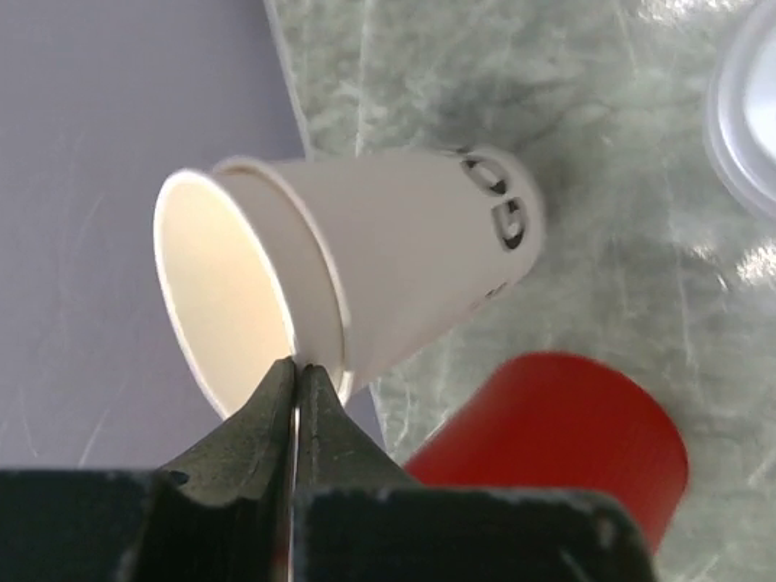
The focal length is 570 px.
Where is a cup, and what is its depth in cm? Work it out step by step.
Position in the image: (555, 420)
Edges: (461, 408), (688, 473)
Size in pixels = sqrt((688 - 461)^2 + (473 - 408)^2) = 236 px
Physical size ≈ 10.5 cm
Depth = focal length * physical size / size in pixels = 570 * 10.5 / 236 = 25.4 cm
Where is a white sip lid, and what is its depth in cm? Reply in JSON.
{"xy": [749, 112], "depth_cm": 18.2}
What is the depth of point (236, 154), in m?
0.34
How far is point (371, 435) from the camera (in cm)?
42.1
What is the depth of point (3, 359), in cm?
26.2
